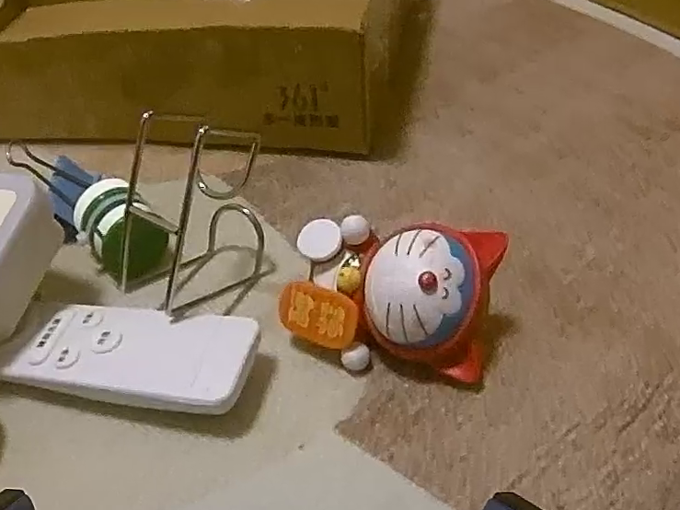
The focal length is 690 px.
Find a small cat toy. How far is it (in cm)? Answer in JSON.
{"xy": [409, 295], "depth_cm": 21.1}
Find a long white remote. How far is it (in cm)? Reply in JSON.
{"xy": [103, 353], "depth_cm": 23.5}
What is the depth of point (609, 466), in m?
0.194
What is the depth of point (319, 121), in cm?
31.0
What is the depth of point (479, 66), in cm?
37.1
